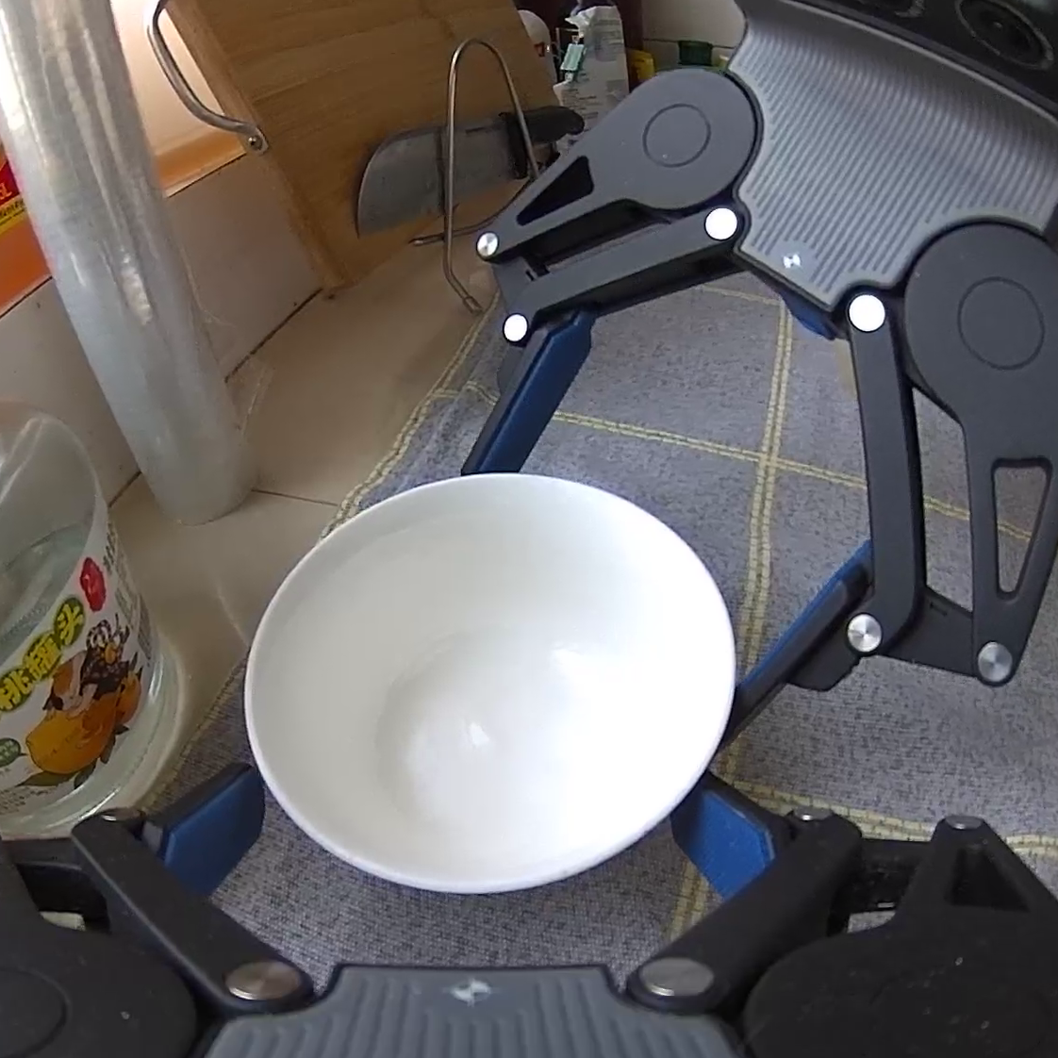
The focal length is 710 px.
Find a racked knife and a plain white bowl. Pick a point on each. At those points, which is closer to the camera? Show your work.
Racked knife: pixel (402, 175), depth ≈ 29.5 cm
Plain white bowl: pixel (490, 682), depth ≈ 18.4 cm
Comparison: 18.4 < 29.5
Closer: plain white bowl
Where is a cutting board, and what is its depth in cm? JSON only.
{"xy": [334, 65], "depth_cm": 25.4}
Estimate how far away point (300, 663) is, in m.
0.17
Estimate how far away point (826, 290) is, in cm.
11.6
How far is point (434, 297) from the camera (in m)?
0.38
